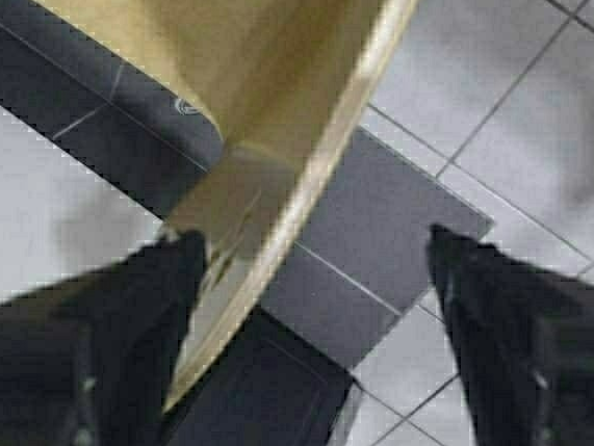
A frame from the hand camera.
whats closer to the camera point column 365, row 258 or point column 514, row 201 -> point column 514, row 201
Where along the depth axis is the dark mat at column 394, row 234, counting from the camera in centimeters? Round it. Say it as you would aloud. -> one hundred fourteen centimetres
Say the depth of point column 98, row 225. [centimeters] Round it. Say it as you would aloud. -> one hundred three centimetres
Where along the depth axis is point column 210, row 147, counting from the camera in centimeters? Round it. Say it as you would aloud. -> one hundred twenty centimetres
